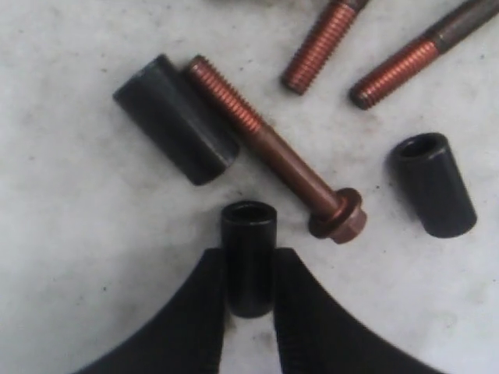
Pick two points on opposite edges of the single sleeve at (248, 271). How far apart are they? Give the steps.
Actual span ~ 3.6 cm
Edge pixels: (248, 200), (248, 318)
Span in pixels = 318 - 200 = 118 px
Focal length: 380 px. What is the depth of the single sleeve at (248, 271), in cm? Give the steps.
Depth = focal length * actual span / span in pixels = 380 * 3.6 / 118 = 11.6 cm
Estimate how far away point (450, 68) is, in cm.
12.9
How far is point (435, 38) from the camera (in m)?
0.116
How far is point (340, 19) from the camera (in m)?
0.106
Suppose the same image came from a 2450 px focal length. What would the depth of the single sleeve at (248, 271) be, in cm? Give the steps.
Depth = focal length * actual span / span in pixels = 2450 * 3.6 / 118 = 74.7 cm
